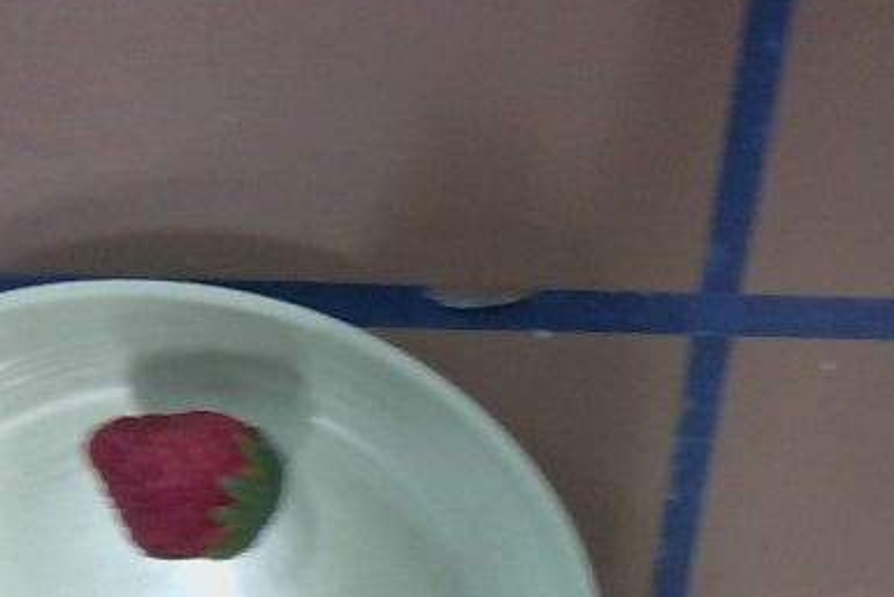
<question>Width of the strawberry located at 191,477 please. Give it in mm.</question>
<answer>Approximately 35 mm.</answer>
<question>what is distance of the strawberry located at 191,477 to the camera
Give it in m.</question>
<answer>Approximately 0.213 m.</answer>
